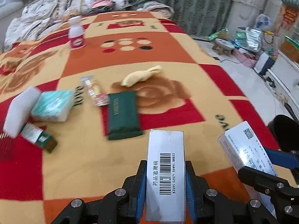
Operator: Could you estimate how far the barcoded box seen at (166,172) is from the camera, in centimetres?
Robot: It's roughly 9.8 centimetres from the lens.
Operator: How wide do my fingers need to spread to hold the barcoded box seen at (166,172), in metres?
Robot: Probably around 0.027 metres.
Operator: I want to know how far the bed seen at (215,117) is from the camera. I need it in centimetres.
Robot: The bed seen at (215,117) sits about 24.2 centimetres away.
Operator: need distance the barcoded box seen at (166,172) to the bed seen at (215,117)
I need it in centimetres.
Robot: Around 17.4 centimetres, point to point.
